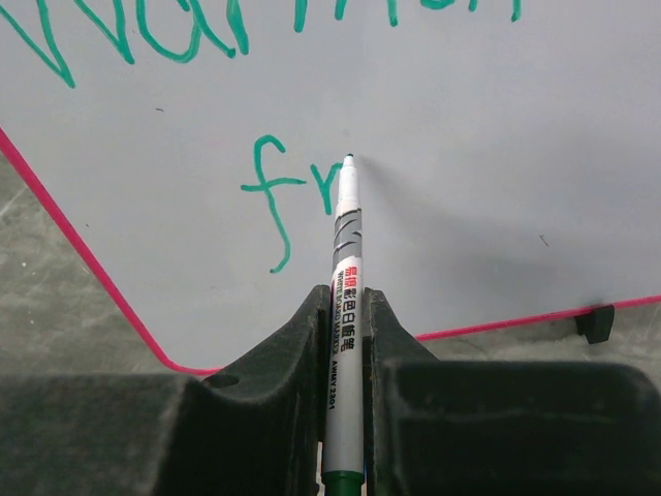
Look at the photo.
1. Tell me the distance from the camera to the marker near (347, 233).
15.4 cm
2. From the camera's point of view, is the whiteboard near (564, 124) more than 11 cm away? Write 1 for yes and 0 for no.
1
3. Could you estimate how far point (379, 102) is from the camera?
18.8 cm
